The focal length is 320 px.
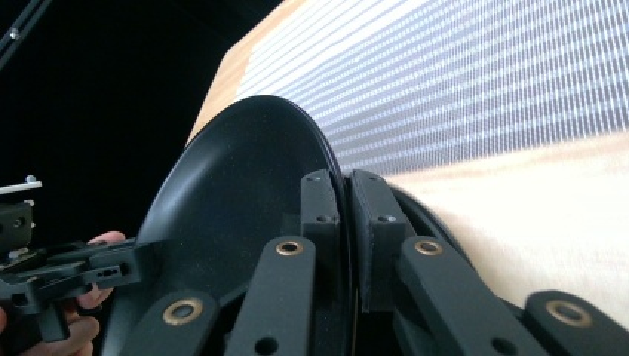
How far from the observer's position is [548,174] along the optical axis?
142 mm

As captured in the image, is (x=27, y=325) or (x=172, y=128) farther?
(x=172, y=128)

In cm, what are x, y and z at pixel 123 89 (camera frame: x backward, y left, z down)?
(-104.0, 61.7, -28.6)

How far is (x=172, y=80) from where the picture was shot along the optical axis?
1.157 meters

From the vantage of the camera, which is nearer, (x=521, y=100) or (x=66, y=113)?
(x=521, y=100)

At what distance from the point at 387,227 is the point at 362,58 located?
9.75 inches

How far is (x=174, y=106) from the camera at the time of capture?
116.2 centimetres

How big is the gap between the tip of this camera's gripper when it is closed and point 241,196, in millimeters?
94

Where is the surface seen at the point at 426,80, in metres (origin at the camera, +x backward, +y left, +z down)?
(-0.221, -0.077, -0.067)

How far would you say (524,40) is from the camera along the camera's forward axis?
17.8 centimetres

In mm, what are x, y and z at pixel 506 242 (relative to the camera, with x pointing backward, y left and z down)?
(-144, -86, 29)

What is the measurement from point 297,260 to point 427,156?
0.150 m

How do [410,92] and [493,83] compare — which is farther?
[410,92]

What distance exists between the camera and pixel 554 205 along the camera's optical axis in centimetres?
13.6

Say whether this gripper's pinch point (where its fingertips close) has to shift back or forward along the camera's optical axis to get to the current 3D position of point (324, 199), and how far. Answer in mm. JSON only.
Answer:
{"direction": "back", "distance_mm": 26}

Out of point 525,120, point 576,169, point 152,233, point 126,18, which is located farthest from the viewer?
point 126,18

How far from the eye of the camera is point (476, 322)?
4.9 centimetres

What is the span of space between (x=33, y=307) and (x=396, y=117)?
25.4cm

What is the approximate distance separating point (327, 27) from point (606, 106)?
29.6 centimetres

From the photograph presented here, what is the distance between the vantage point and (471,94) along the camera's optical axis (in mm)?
190

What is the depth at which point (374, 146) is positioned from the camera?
23.1cm

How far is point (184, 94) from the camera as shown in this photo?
1.191m

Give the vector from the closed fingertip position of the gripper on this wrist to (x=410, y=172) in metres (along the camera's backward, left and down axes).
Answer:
(-0.086, -0.050, -0.010)

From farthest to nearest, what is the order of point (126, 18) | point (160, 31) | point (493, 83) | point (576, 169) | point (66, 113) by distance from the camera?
point (160, 31), point (126, 18), point (66, 113), point (493, 83), point (576, 169)

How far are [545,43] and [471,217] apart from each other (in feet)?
0.331

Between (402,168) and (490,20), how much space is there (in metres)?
0.109

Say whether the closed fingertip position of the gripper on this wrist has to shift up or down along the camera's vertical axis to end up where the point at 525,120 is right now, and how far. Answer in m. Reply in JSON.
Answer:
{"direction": "up", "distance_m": 0.035}
